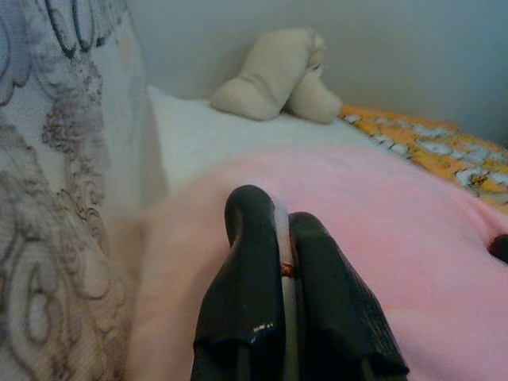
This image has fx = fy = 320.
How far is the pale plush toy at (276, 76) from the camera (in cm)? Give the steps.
Actual span ≈ 28.6 cm
Opposite edges: (275, 117), (279, 30)
Span in pixels = √((279 - 275)² + (117 - 30)²) = 87 px
Depth = focal length × actual span / span in pixels = 320 × 28.6 / 87 = 105.2 cm
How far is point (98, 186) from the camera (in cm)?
23.1
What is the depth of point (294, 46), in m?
1.05
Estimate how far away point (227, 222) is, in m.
0.10
